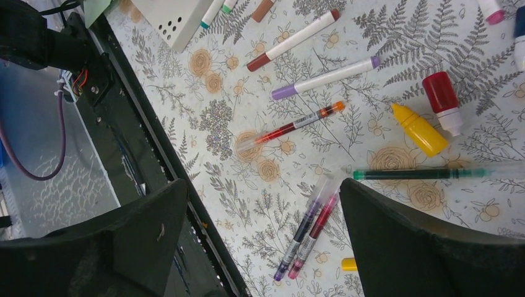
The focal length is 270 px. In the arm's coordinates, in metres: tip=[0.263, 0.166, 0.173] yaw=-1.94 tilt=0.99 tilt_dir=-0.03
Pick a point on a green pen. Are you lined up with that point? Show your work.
Green pen: at (504, 170)
Where the gripper would land, going straight down: (334, 172)
Gap right in the image ≈ 0.148 m
Gap up in the image ≈ 0.004 m
Image right, in the arm's axes = (cos(yaw), sin(yaw)) = (cos(-1.94), sin(-1.94)) = (-0.361, -0.933)
Image up, in the arm's axes = (-sin(yaw), cos(yaw)) = (0.933, -0.361)
Move = gap right × image right + gap up × image up = 0.148 × (-0.361, -0.933) + 0.004 × (0.933, -0.361) = (-0.050, -0.140) m
Goal = tip + move = (0.263, 0.166) + (-0.050, -0.140) = (0.213, 0.026) m
Distance to move = √((-0.050)² + (-0.140)²) = 0.149 m
Lined up (within 0.02 m)? 0.149 ≥ 0.02, so no
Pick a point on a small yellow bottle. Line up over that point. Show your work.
Small yellow bottle: at (427, 138)
Where the gripper would land, going straight down: (334, 172)
Gap right in the image ≈ 0.089 m
Gap up in the image ≈ 0.032 m
Image right, in the arm's axes = (cos(yaw), sin(yaw)) = (cos(-1.94), sin(-1.94)) = (-0.361, -0.933)
Image up, in the arm's axes = (-sin(yaw), cos(yaw)) = (0.933, -0.361)
Move = gap right × image right + gap up × image up = 0.089 × (-0.361, -0.933) + 0.032 × (0.933, -0.361) = (-0.002, -0.095) m
Goal = tip + move = (0.263, 0.166) + (-0.002, -0.095) = (0.261, 0.071) m
Distance to move = √((-0.002)² + (-0.095)²) = 0.095 m
Lined up before the move (within 0.02 m)? 0.095 ≥ 0.02, so no
